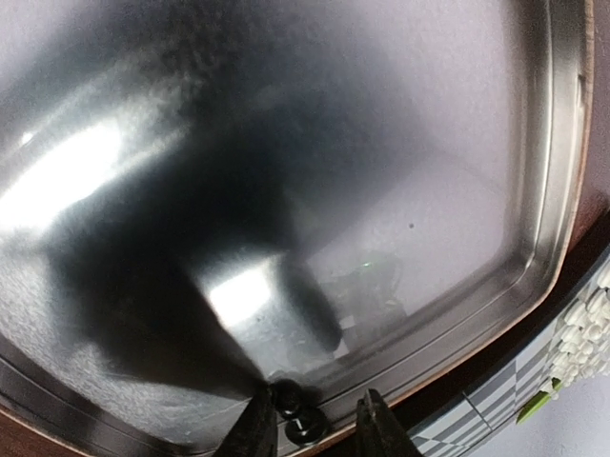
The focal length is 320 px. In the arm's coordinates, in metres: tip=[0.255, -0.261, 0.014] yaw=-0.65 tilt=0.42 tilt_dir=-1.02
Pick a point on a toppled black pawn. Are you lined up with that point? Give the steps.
Toppled black pawn: at (308, 427)
Going straight down, the gripper lands at: (308, 386)
Error right in the image ≈ -0.004 m
Error up in the image ≈ -0.015 m
Image right, in the arm's axes = (cos(yaw), sin(yaw)) = (cos(-0.65), sin(-0.65)) = (0.796, -0.605)
Image up, in the arm's axes = (-sin(yaw), cos(yaw)) = (0.605, 0.796)
Move = error right · image right + error up · image up = -0.004 · (0.796, -0.605) + (-0.015) · (0.605, 0.796) = (-0.012, -0.010) m
New position = tip + move = (0.255, -0.261) + (-0.012, -0.010) = (0.243, -0.271) m
Distance to move = √((-0.012)² + (-0.010)²) = 0.016 m
Lined up (within 0.02 m)? 0.016 < 0.02, so yes
